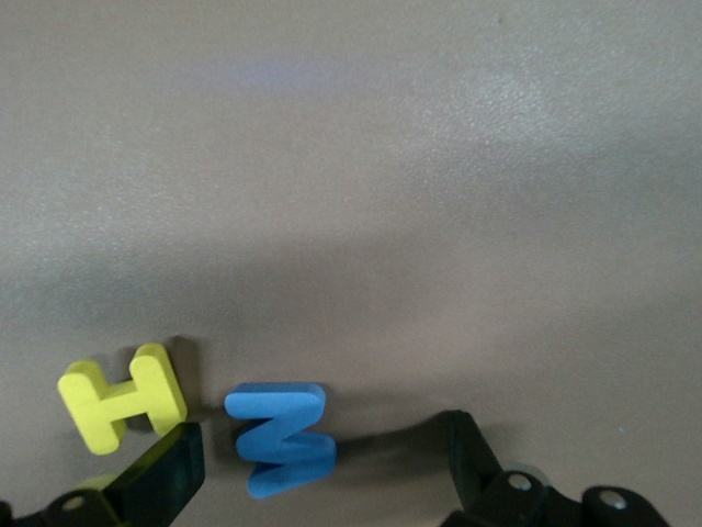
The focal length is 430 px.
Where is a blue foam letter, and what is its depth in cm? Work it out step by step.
Position in the image: (291, 456)
Endpoints: (269, 383), (299, 485)
Size in the image = sqrt((299 - 269)^2 + (485 - 383)^2) = 106 px
Real size: about 3.8 cm
Distance = focal length * real size / size in the image = 430 * 3.8 / 106 = 15.4 cm
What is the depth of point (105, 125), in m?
0.135
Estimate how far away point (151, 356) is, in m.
0.135
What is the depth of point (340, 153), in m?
0.135
